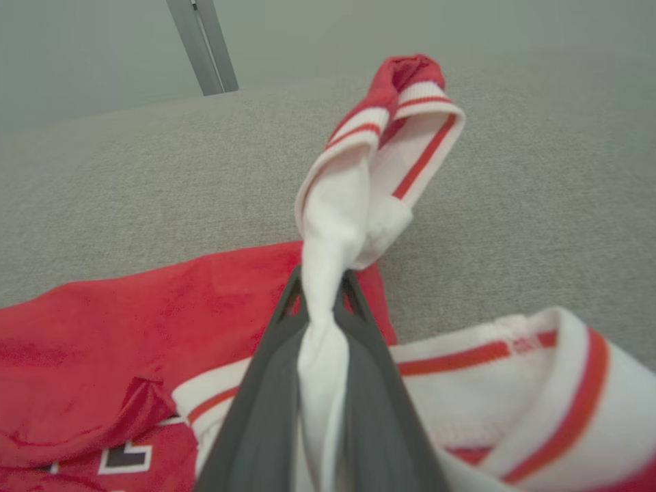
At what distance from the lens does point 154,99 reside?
0.651 meters

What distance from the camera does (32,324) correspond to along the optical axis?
142 mm

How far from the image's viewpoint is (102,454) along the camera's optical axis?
4.64 inches

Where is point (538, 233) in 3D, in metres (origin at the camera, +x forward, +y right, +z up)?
(0.171, 0.103, 0.006)

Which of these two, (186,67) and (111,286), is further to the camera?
(186,67)

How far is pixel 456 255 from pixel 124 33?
0.695 m

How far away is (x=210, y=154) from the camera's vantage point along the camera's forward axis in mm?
246

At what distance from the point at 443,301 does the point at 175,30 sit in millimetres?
664

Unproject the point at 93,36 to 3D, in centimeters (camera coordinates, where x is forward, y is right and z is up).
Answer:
(56.1, -41.8, 37.5)

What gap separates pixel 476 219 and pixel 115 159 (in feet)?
0.876

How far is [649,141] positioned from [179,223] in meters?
0.296

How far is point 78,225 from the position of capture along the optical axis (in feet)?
0.679

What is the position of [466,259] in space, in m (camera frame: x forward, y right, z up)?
(0.164, 0.065, -0.006)

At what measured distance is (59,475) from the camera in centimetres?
11.3

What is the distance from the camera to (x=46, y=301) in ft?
0.494

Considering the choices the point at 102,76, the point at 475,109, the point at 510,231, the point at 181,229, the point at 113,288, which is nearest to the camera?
the point at 113,288

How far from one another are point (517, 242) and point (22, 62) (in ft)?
2.810

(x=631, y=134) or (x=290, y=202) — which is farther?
(x=631, y=134)

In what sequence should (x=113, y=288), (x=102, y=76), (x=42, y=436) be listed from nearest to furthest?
(x=42, y=436) < (x=113, y=288) < (x=102, y=76)

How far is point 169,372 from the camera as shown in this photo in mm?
121

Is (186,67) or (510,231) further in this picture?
(186,67)

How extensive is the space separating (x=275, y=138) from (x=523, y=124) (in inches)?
6.87

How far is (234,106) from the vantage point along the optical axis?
0.309 m
